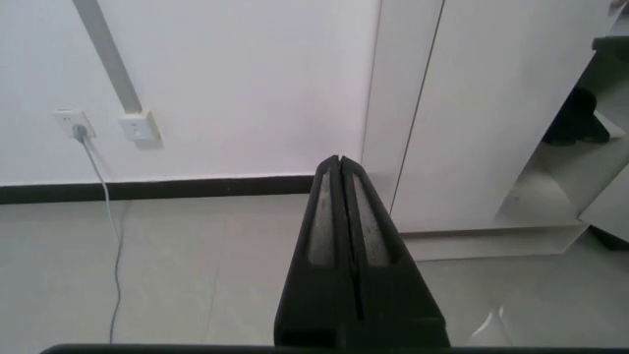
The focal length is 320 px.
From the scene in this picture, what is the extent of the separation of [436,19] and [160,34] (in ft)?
1.514

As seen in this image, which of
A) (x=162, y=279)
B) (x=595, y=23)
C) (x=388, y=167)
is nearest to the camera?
(x=595, y=23)

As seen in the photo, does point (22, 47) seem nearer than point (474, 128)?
No

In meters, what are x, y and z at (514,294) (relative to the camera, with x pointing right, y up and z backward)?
(0.426, -0.240, -0.669)

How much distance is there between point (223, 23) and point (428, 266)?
635 millimetres

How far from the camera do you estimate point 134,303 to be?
641 mm

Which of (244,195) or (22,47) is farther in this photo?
(244,195)

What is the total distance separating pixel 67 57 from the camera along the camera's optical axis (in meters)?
0.571

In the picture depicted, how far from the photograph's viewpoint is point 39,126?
2.159 feet

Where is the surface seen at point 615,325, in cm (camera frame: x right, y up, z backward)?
(60.6, -29.0, -63.3)

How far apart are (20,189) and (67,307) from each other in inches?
13.21

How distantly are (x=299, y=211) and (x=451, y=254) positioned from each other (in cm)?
36.2

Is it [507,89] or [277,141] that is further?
[277,141]

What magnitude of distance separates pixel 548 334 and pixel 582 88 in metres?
0.476

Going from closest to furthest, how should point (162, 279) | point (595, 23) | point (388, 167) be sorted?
point (595, 23) → point (388, 167) → point (162, 279)

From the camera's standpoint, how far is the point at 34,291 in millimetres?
657

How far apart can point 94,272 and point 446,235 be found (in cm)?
77.3

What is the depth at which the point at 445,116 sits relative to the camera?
17.12 inches

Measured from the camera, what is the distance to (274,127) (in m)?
0.698

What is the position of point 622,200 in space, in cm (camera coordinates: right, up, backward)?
(56.5, -3.5, -57.6)

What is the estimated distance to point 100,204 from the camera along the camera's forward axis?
79.3 cm

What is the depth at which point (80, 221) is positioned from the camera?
0.761 m

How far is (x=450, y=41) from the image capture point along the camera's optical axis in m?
0.362
